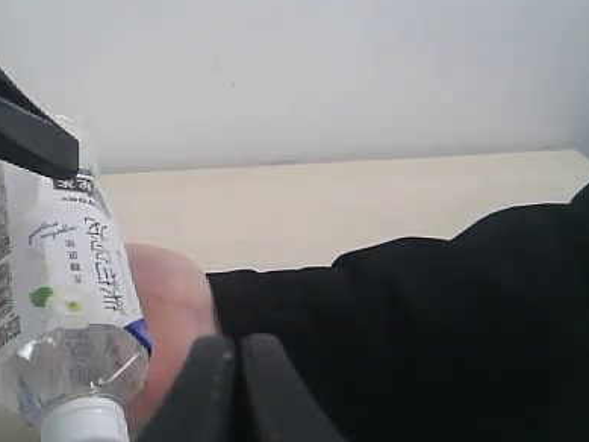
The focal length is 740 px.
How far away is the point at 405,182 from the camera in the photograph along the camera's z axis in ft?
2.282

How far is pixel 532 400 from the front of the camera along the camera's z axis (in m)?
0.343

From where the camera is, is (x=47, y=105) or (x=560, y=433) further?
(x=47, y=105)

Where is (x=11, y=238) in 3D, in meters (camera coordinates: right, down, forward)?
(-0.103, 0.006, 0.265)

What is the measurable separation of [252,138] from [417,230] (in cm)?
18.7

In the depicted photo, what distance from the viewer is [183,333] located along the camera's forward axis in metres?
0.307

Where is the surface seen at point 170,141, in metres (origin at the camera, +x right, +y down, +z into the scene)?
(-0.117, -0.075, 0.693)

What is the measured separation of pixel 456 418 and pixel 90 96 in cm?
44.6

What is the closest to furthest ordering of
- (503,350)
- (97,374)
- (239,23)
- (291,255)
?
(97,374), (503,350), (291,255), (239,23)

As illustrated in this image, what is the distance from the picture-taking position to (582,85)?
73.9 cm

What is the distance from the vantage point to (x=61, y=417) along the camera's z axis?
0.751ft

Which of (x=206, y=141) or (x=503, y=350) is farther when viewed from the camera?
(x=206, y=141)

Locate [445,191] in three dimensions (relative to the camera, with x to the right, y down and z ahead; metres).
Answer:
(0.135, -0.027, 0.683)

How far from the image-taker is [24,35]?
24.21 inches

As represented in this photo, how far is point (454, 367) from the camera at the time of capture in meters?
0.340

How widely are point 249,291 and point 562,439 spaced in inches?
6.11

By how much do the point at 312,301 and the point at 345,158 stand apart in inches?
16.14

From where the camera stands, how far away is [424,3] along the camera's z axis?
0.662 metres

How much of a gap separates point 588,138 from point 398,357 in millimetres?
522

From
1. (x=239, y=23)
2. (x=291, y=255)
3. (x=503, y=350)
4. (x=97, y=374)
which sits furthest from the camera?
(x=239, y=23)

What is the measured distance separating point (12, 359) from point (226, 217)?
0.393 metres

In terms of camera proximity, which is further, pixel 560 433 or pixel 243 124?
pixel 243 124

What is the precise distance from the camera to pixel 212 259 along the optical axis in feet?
1.853
